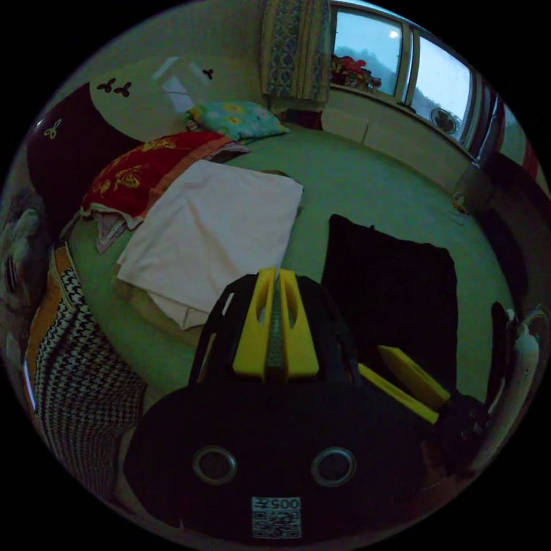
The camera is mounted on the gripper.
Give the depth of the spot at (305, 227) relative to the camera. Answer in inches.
About 17.7 in
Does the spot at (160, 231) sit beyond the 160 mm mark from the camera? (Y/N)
Y
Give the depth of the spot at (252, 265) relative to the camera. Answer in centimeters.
About 31.4 cm
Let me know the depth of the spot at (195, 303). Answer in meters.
About 0.277 m
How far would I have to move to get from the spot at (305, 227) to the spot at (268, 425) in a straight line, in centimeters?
About 46.3 cm
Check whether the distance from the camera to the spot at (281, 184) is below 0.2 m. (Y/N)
N
